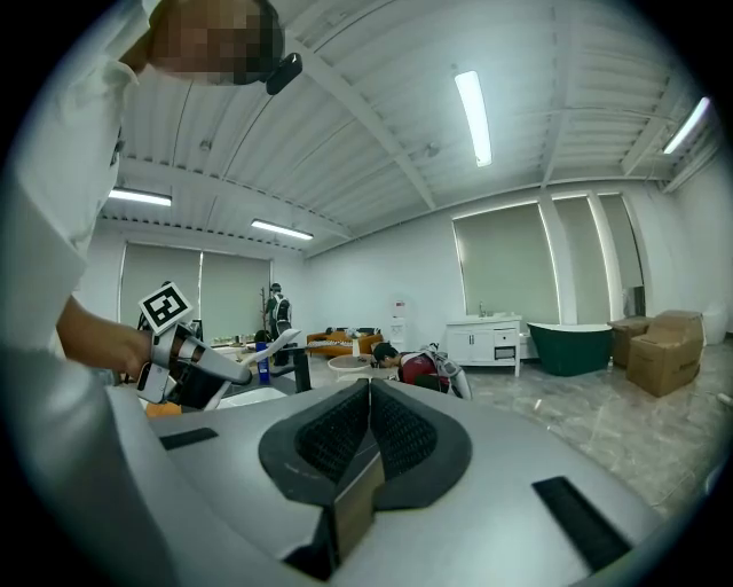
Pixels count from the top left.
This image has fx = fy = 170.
I need the actual distance from point (371, 150) to point (379, 235), not the on-screen one.
1: 0.79 metres 2: 0.50 metres 3: 1.25 metres 4: 1.96 metres
4: 1.96 metres
Could you estimate how far point (288, 155) is from the camera?
1: 2.91 metres 2: 1.61 metres
2: 1.61 metres
How far does point (263, 231) sit from point (288, 155)?
1: 2.26 metres 2: 3.98 metres 3: 7.03 metres
1: 2.26 metres
In terms of distance from the camera, does point (332, 288) exceed point (346, 164)?
1: No 2: Yes
2: Yes
Please tell me the depth of point (379, 235) as seen from the camera.
1: 2.00 metres 2: 3.62 metres
2: 3.62 metres
Guess how far point (234, 208) is from the lens.
1: 1.13 metres 2: 2.35 metres
2: 2.35 metres
